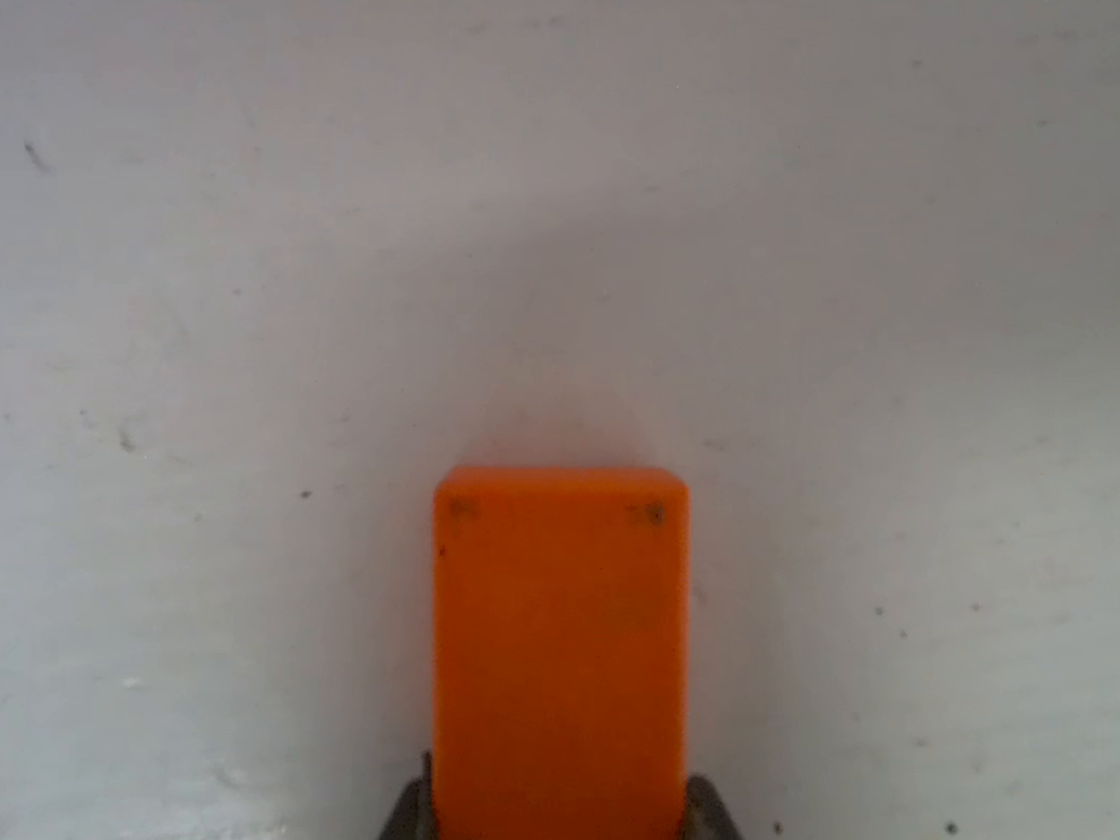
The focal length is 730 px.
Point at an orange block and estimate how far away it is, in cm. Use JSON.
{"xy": [575, 775], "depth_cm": 7.5}
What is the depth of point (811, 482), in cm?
9.6
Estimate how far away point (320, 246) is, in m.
0.087
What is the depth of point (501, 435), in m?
0.091
